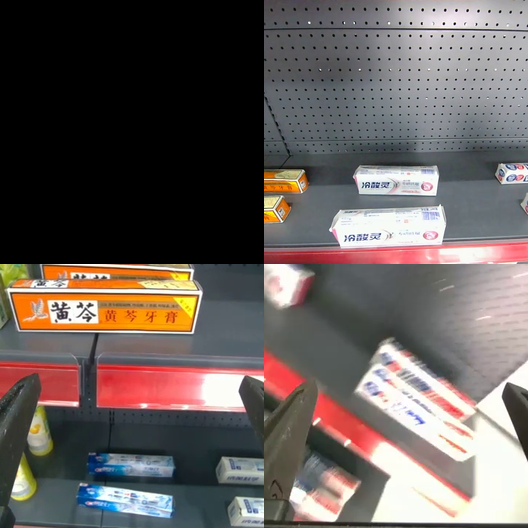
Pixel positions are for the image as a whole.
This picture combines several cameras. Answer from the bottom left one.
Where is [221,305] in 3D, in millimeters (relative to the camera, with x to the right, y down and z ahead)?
(119, -121, 347)

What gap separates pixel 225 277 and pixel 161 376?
0.29 meters

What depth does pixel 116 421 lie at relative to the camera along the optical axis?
737 millimetres

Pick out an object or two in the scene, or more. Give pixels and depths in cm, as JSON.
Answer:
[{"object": "yellow bottle", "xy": [42, 435], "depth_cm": 61.4}]

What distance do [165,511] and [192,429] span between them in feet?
0.86

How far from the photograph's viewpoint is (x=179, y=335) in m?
0.28

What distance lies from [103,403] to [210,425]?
57.1 centimetres

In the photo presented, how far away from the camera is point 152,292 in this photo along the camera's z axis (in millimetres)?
250

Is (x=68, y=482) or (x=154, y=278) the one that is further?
(x=68, y=482)

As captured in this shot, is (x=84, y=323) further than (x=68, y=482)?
No

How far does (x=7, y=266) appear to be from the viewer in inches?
12.10

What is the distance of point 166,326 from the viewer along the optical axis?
27.3 cm

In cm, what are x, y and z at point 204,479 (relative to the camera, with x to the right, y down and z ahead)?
(17.8, 20.6, 63.1)

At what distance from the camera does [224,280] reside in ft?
1.39

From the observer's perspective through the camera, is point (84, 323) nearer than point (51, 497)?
Yes

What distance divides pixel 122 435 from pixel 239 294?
0.46 metres

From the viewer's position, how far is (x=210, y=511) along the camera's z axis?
57.4 cm

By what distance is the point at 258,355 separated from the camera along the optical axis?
9.92 inches
